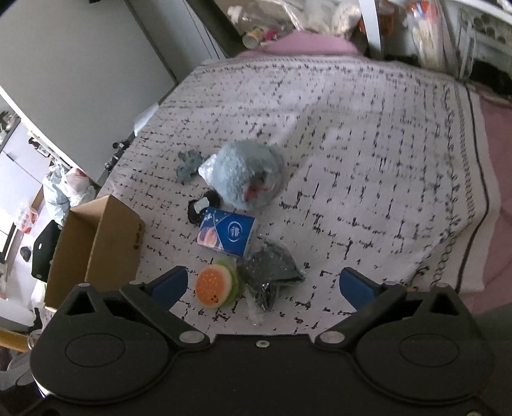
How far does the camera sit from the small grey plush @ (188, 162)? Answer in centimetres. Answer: 39.6
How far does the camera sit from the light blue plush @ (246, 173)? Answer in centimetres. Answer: 26.6
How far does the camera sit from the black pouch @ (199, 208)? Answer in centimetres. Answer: 33.4
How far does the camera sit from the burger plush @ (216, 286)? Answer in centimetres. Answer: 25.4
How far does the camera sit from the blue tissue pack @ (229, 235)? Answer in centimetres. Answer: 28.5
